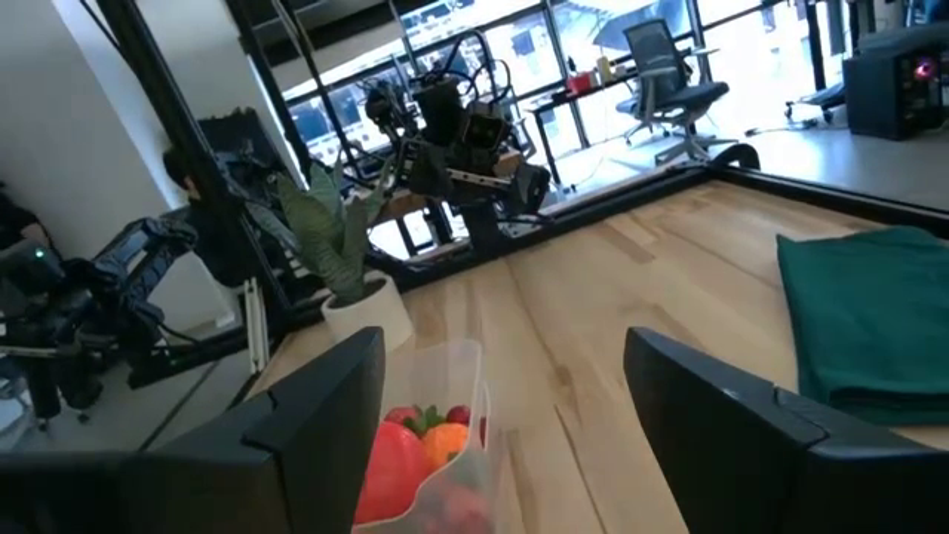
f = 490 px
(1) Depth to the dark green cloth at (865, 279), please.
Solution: approx. 379 mm
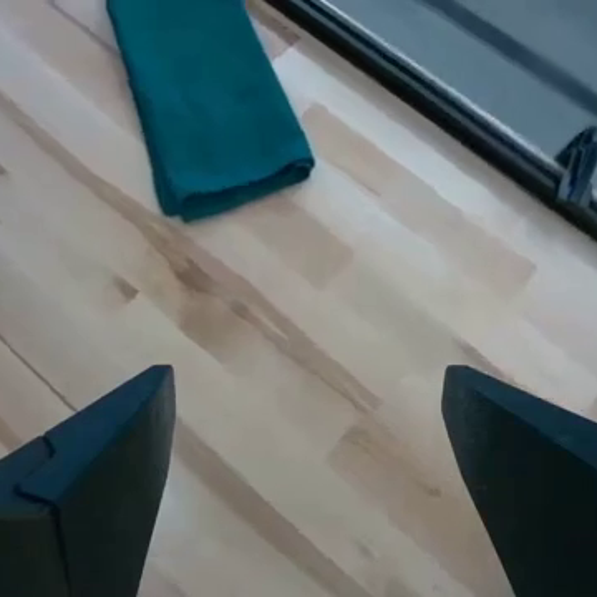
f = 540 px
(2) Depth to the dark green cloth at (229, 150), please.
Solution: approx. 420 mm
